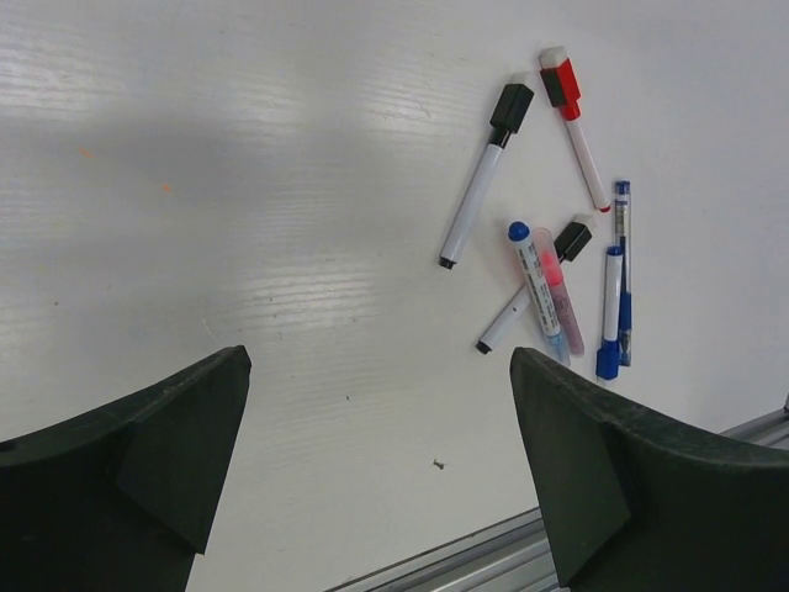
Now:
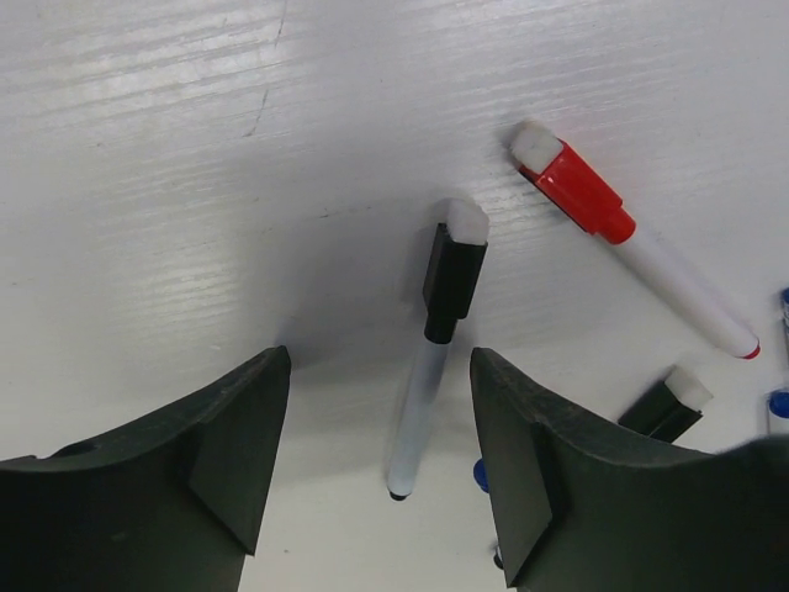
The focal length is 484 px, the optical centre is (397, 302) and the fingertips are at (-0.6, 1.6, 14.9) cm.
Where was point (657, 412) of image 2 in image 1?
[572, 236]
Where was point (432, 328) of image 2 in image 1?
[498, 134]
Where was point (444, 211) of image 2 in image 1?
[509, 78]
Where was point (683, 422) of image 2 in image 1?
[585, 238]
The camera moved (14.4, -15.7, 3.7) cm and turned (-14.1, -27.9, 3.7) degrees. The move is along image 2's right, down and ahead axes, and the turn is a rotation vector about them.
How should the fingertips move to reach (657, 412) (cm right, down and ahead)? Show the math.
In image 1: (572, 236)
Lens distortion: small
Without the rotation = (572, 236) rotated by (14.1, 27.9, -3.7) degrees = (957, 19)
Disparity in y = 19 − 412 = -393 px
Pixels from centre = 19 − 302 = -283 px
Depth = (focal length × move down − pixels from centre × move ahead) ÷ disparity = (484 × (-15.7) − (-283) × 3.7) ÷ (-393) = (-7598.8 − (-1047.1)) ÷ (-393) = -6551.7 ÷ (-393) = 16.7 cm
Right of the camera = (x − centre x) × depth ÷ focal length = (657 − 397) × 16.7 ÷ 484 = 9.0 cm
Down from the camera = (y − centre y) × depth ÷ focal length = (412 − 302) × 16.7 ÷ 484 = 3.8 cm
Offset = (right, down, depth) − fingertips = (9.0, 3.8, 16.7) − (-0.6, 1.6, 14.9) = (9.6, 2.2, 1.8) cm
Between the fingers? no
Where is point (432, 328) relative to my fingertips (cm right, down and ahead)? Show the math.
In image 1: (498, 134)
Lens distortion: small
Without the rotation = (498, 134) rotated by (14.1, 27.9, -3.7) degrees = (822, -115)
Disparity in y = -115 − 328 = -443 px
Pixels from centre = -115 − 302 = -417 px
Depth = (focal length × move down − pixels from centre × move ahead) ÷ disparity = (484 × (-15.7) − (-417) × 3.7) ÷ (-443) = (-7598.8 − (-1542.9)) ÷ (-443) = -6055.9 ÷ (-443) = 13.7 cm
Right of the camera = (x − centre x) × depth ÷ focal length = (432 − 397) × 13.7 ÷ 484 = 1.0 cm
Down from the camera = (y − centre y) × depth ÷ focal length = (328 − 302) × 13.7 ÷ 484 = 0.7 cm
Offset = (right, down, depth) − fingertips = (1.0, 0.7, 13.7) − (-0.6, 1.6, 14.9) = (1.6, -0.9, -1.2) cm
Between the fingers? maybe
